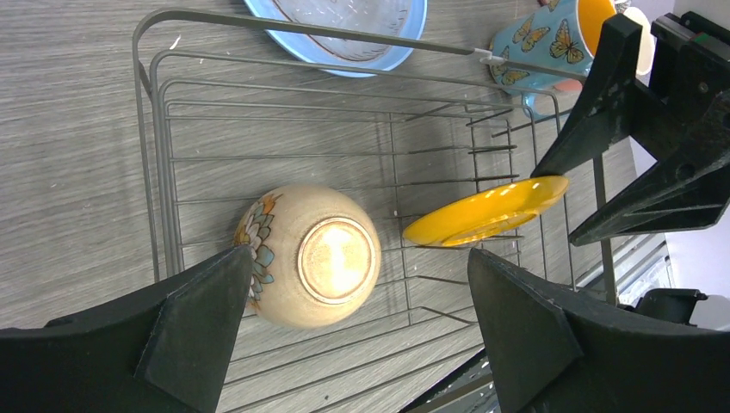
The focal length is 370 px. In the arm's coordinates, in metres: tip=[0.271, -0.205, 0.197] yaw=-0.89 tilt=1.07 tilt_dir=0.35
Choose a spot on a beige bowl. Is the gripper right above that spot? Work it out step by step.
Beige bowl: pixel (305, 227)
Where the gripper would land: (276, 250)
Error right in the picture ≈ 0.018 m
Error up in the picture ≈ 0.015 m
Picture right, in the arm's axes = (cos(yaw), sin(yaw)) = (cos(-0.89), sin(-0.89)) = (0.629, -0.777)
Picture up, in the arm's axes = (-sin(yaw), cos(yaw)) = (0.777, 0.629)
Move = error right * picture right + error up * picture up = 0.018 * (0.629, -0.777) + 0.015 * (0.777, 0.629) = (0.023, -0.005) m
Target = tip + move = (0.271, -0.205) + (0.023, -0.005) = (0.294, -0.210) m
Distance to move = sqrt(0.023^2 + (-0.005)^2) = 0.024 m
Lined up (within 0.02 m)? 0.024 >= 0.02, so no
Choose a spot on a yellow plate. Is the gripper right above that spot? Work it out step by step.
Yellow plate: pixel (490, 212)
Where the gripper would land: (276, 250)
Error right in the picture ≈ 0.153 m
Error up in the picture ≈ 0.028 m
Picture right, in the arm's axes = (cos(yaw), sin(yaw)) = (cos(-0.89), sin(-0.89)) = (0.629, -0.777)
Picture up, in the arm's axes = (-sin(yaw), cos(yaw)) = (0.777, 0.629)
Move = error right * picture right + error up * picture up = 0.153 * (0.629, -0.777) + 0.028 * (0.777, 0.629) = (0.118, -0.101) m
Target = tip + move = (0.271, -0.205) + (0.118, -0.101) = (0.389, -0.306) m
Distance to move = sqrt(0.118^2 + (-0.101)^2) = 0.155 m
Lined up (within 0.02 m)? 0.155 >= 0.02, so no
